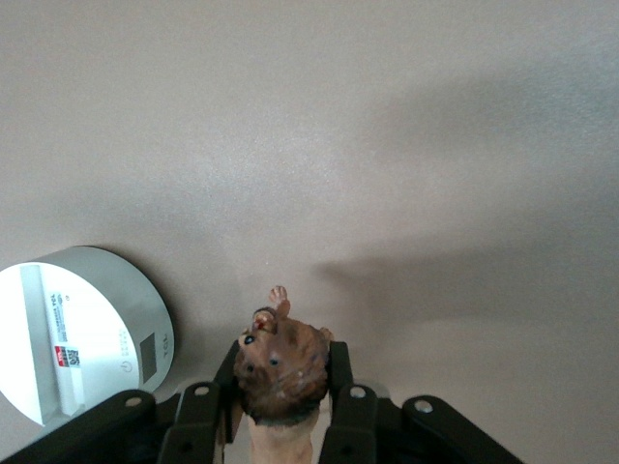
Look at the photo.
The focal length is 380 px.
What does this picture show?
A black gripper holds a small brown figurine above a plain grey surface, with a white round object bearing a printed label at the left.
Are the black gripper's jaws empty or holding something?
Holding something
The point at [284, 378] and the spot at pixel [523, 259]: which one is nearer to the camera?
The point at [284, 378].
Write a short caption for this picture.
Gripper holding a small brown figurine
